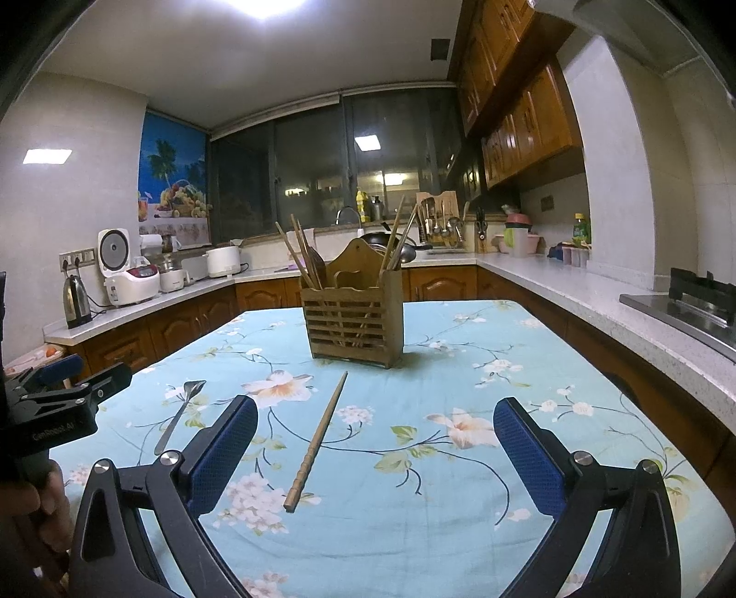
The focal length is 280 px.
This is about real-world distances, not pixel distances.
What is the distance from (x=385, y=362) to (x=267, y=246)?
2000 millimetres

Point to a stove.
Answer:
(690, 304)

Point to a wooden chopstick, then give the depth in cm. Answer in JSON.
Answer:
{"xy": [318, 439], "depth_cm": 25.5}

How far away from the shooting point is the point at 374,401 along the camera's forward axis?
0.32 m

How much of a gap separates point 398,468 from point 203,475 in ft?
0.60

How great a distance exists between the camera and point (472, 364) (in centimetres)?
37.9

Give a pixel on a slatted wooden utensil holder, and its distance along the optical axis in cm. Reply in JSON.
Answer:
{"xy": [353, 324], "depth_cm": 41.1}

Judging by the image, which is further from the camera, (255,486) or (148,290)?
(148,290)

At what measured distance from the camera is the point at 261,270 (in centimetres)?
196.3

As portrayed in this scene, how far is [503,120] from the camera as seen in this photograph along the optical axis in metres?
1.22

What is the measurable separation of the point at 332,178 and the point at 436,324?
191.7 cm

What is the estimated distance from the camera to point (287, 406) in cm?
31.7

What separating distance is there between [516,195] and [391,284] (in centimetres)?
203.5

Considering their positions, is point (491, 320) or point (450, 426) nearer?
point (450, 426)

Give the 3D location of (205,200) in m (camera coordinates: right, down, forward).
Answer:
(-1.551, -1.063, 2.131)

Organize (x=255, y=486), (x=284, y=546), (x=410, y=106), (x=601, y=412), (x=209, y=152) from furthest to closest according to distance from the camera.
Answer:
(x=209, y=152)
(x=410, y=106)
(x=601, y=412)
(x=255, y=486)
(x=284, y=546)

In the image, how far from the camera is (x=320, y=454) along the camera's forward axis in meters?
0.23

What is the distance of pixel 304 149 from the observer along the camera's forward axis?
2028mm

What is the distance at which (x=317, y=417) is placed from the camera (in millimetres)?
293

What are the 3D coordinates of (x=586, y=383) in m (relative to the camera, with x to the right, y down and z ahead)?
(0.268, 0.086, 0.275)
